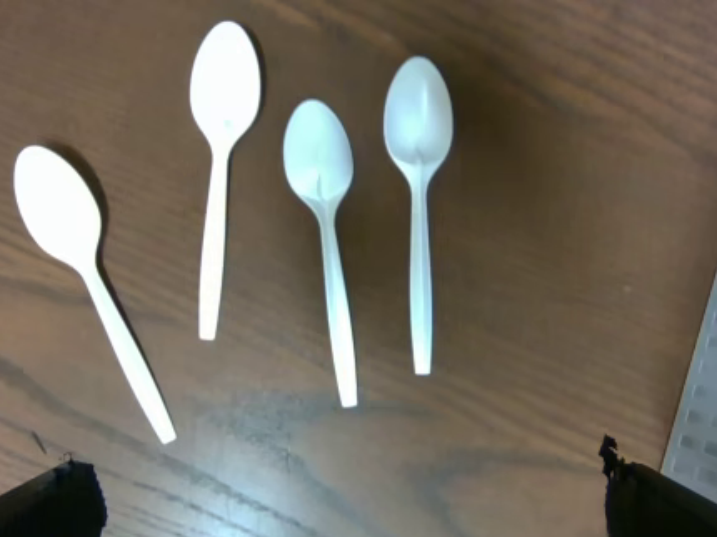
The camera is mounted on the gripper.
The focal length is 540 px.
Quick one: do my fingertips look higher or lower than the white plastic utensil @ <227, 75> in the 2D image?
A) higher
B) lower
B) lower
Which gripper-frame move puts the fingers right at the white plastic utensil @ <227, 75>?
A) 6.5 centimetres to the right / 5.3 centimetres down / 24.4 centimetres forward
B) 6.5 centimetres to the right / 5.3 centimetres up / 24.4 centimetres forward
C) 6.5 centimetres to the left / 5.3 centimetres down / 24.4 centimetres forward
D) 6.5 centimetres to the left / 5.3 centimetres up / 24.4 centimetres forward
D) 6.5 centimetres to the left / 5.3 centimetres up / 24.4 centimetres forward
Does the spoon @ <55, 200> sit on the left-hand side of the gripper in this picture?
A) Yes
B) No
A) Yes
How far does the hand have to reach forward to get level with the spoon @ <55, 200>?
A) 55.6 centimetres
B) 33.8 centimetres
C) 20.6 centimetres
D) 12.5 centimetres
C) 20.6 centimetres
